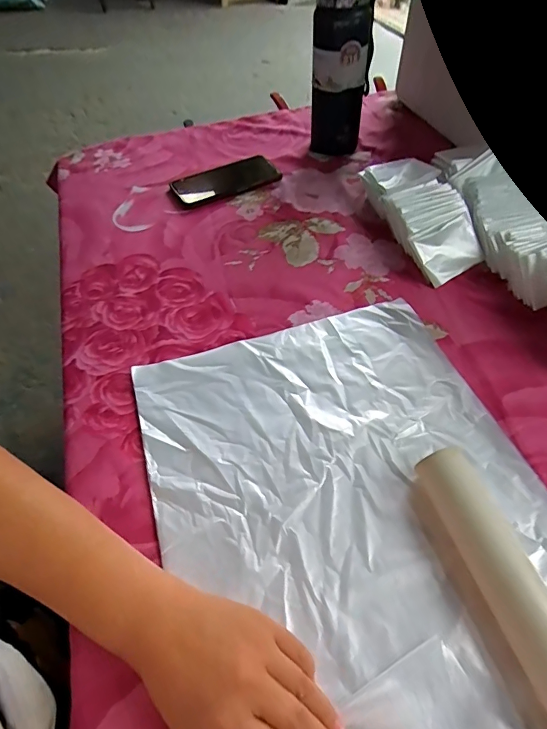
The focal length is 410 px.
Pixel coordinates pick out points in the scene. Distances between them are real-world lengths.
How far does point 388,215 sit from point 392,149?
21.2 cm

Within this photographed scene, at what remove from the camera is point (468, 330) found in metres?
0.447

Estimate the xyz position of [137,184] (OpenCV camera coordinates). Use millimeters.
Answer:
(-205, -272, 626)

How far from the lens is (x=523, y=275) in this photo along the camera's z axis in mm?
456

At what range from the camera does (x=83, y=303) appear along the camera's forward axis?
1.636 feet

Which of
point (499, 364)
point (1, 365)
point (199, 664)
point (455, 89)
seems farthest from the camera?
point (1, 365)

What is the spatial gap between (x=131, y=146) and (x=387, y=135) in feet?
1.396

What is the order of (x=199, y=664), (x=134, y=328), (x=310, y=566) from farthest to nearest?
(x=134, y=328) > (x=310, y=566) > (x=199, y=664)

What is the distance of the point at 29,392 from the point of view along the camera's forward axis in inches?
44.31

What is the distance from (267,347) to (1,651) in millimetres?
336

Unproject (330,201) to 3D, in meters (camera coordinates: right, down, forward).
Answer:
(0.081, -0.231, 0.586)

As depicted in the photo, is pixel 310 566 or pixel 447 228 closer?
pixel 310 566

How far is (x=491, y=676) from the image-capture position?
266mm

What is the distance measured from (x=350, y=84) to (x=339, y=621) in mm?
644

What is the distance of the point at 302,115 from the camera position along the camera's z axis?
0.742 m

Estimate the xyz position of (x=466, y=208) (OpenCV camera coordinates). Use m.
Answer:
(0.234, -0.189, 0.502)

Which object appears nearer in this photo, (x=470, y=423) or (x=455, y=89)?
(x=470, y=423)

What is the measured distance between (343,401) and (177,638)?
233mm

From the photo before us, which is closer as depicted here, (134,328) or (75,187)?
(134,328)

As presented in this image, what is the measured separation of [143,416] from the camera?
393 millimetres

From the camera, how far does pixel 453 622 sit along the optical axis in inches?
11.21

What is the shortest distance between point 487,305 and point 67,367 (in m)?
0.469

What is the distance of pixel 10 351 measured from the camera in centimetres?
128.0
